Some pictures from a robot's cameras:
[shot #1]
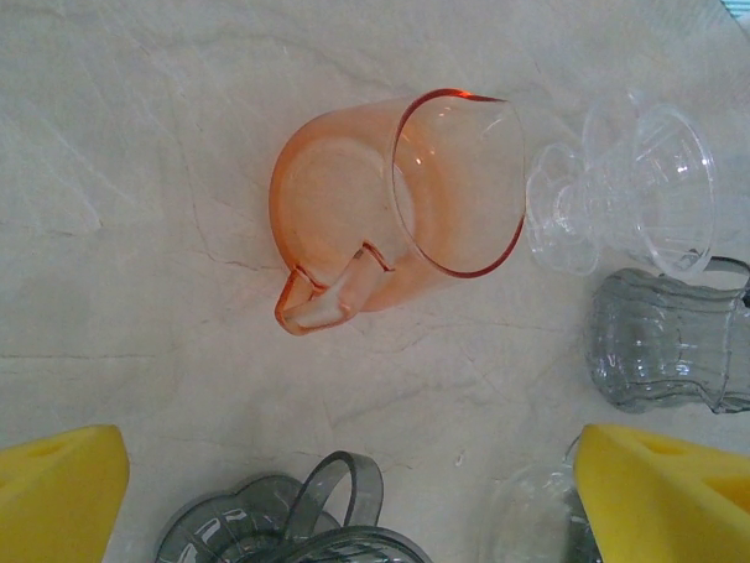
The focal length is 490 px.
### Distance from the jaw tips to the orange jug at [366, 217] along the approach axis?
About 10.7 cm, forward only.

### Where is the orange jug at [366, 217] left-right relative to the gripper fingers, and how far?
Probably 0.7 cm to the right.

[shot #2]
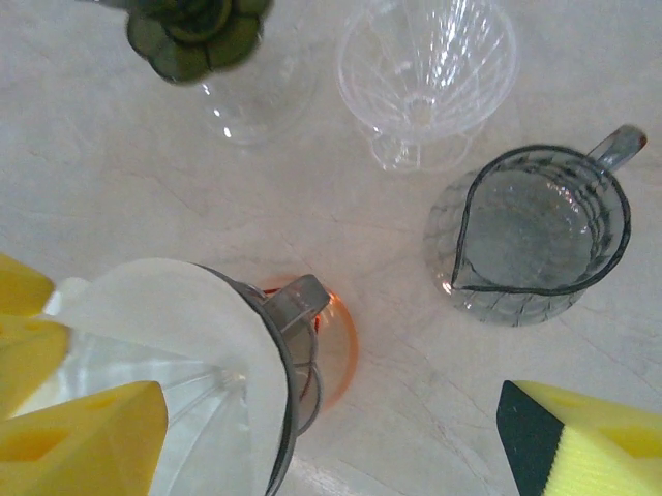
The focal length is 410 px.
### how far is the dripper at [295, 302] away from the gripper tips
I estimate 6.7 cm.

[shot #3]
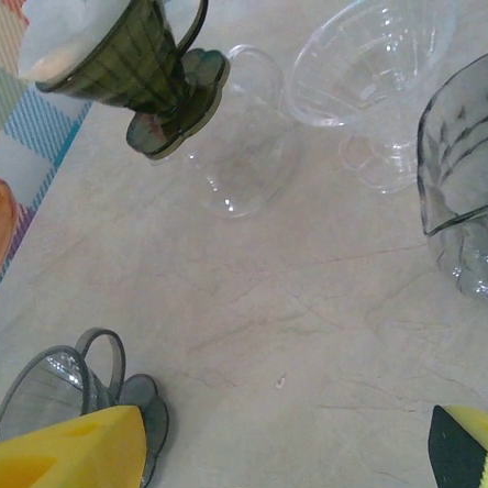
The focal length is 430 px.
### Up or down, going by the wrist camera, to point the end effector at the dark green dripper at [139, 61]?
Shift up, then it points at the dark green dripper at [139, 61].

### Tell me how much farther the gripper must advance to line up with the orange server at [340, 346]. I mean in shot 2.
Looks like 17.0 cm.

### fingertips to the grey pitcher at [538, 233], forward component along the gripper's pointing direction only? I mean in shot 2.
19.2 cm in the pointing direction.

